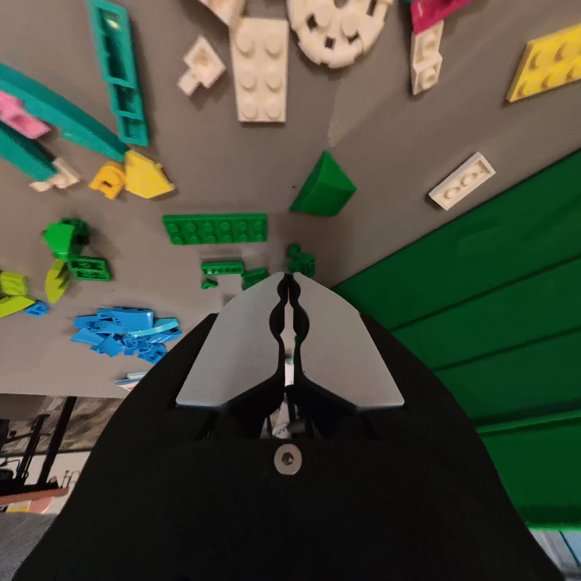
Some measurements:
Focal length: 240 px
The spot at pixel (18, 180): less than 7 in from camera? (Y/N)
Y

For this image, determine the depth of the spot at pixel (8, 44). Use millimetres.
roughly 65 mm

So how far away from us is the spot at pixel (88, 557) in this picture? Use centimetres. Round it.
roughly 4 cm

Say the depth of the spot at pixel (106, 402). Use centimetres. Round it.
roughly 254 cm

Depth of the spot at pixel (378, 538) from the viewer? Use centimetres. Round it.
roughly 4 cm

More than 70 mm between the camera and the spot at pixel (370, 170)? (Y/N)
Y

